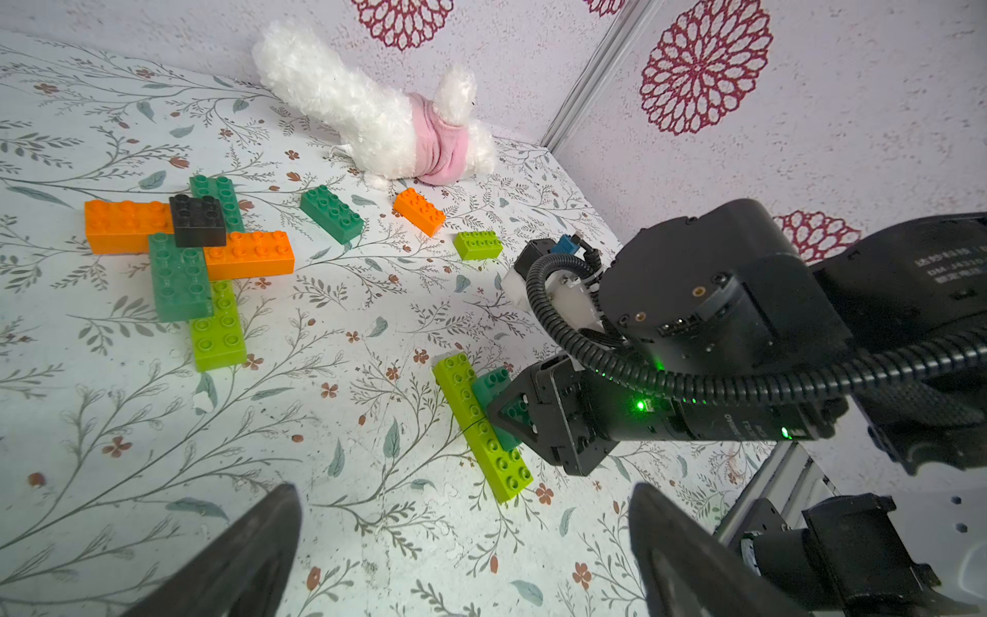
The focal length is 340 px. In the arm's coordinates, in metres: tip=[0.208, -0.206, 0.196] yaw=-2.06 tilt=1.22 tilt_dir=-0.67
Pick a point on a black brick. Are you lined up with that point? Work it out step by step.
Black brick: pixel (196, 219)
Spot straight below the gripper: (337, 571)
Offset right in the picture ~ -0.162 m
Offset up in the picture ~ 0.194 m
Picture right, in the arm's axes = (cos(yaw), sin(yaw)) = (cos(-2.06), sin(-2.06)) = (-0.470, -0.883)
Picture up, in the arm's axes = (-sin(yaw), cos(yaw)) = (0.883, -0.470)
Move = offset right * picture right + offset up * picture up = -0.162 * (-0.470, -0.883) + 0.194 * (0.883, -0.470) = (0.247, 0.052) m
New position = tip + move = (0.208, -0.206) + (0.247, 0.052) = (0.455, -0.154) m
Length of the move = sqrt(0.247**2 + 0.052**2) = 0.252 m
Lined up (within 0.02 m)? 0.252 >= 0.02, so no
